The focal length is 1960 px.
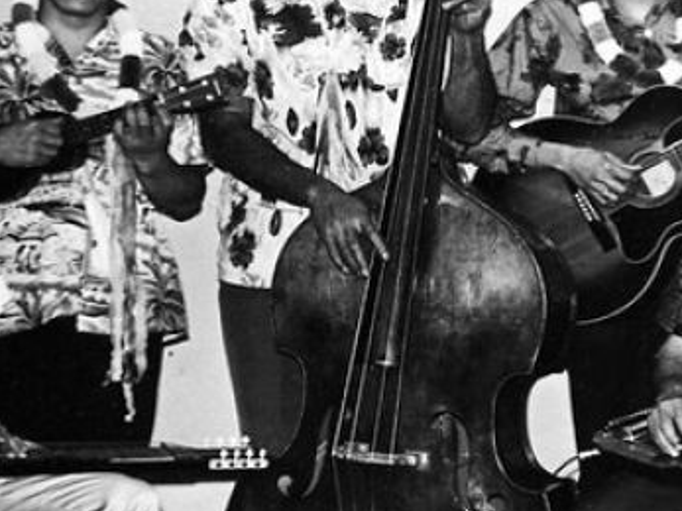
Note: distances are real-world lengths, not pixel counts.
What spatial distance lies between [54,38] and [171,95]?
359 millimetres

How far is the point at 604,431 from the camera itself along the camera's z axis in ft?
11.9

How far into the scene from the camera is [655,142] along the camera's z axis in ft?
13.5

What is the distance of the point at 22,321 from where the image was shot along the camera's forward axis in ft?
13.7

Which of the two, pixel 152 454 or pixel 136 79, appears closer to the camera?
pixel 152 454

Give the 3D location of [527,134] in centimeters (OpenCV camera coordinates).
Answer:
(40, -26, 420)

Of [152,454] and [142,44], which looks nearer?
[152,454]

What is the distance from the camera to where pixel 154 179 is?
4.33 metres

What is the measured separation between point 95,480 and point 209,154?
2.84 feet

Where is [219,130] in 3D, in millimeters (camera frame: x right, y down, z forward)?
(-259, -265, 4184)

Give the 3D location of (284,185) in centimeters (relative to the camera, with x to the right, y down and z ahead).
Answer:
(-12, -14, 404)

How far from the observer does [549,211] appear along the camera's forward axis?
412 centimetres

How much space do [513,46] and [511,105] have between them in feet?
0.45

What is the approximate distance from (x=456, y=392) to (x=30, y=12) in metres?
1.41

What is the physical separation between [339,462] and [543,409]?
113 centimetres

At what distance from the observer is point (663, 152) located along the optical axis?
4.09 meters

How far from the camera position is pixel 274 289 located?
12.7 ft

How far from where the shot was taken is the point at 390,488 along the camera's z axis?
365cm

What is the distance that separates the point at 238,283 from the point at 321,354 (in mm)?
598

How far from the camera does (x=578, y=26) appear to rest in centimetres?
428
